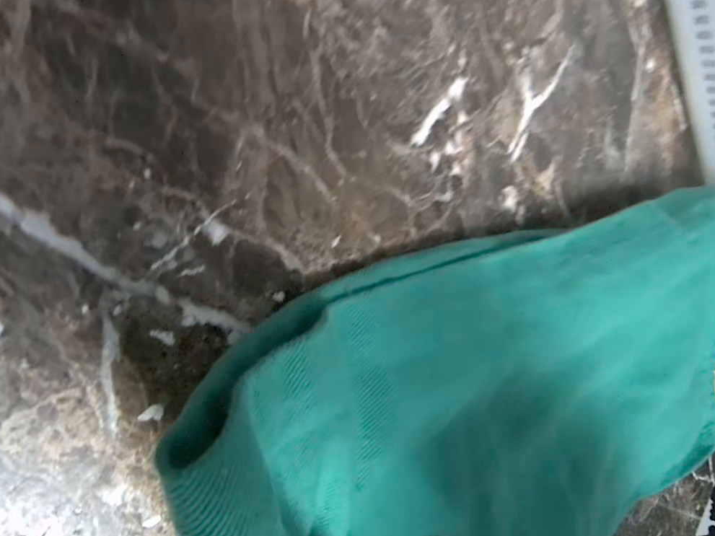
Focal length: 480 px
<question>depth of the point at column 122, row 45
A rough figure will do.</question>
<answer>Roughly 12 centimetres from the viewpoint.</answer>
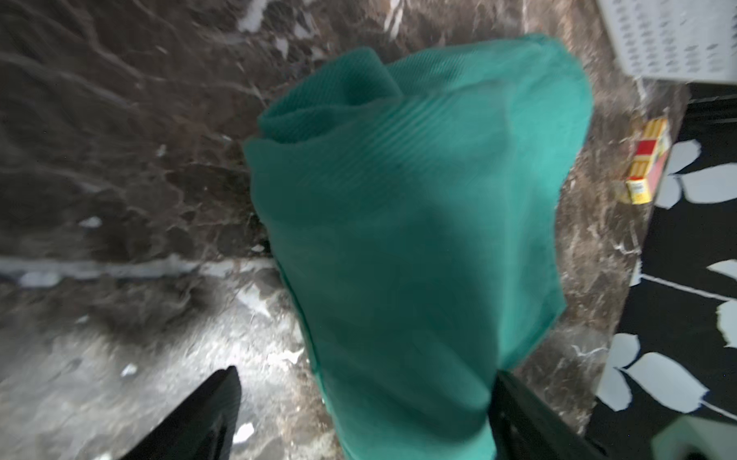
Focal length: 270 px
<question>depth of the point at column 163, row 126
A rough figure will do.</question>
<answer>Roughly 10 centimetres from the viewpoint.</answer>
